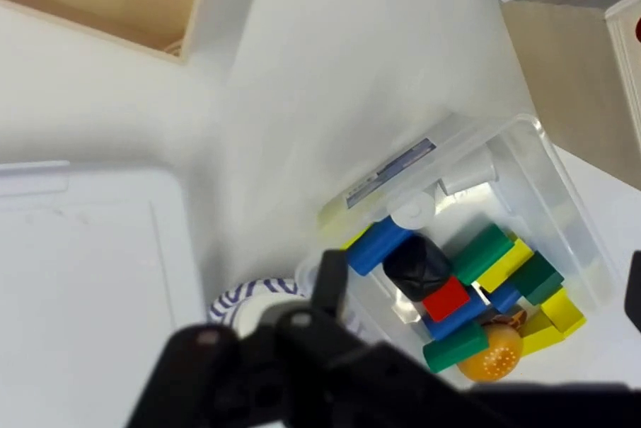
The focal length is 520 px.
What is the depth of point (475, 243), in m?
0.496
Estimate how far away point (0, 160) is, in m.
0.377
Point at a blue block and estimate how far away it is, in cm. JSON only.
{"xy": [377, 244], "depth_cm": 44.7}
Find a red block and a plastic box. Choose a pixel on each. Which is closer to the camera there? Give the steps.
Red block: at (447, 300), depth ≈ 48.9 cm
Plastic box: at (546, 183), depth ≈ 40.5 cm
Compare the depths: 40.5 < 48.9
Answer: plastic box
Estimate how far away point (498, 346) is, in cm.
53.5
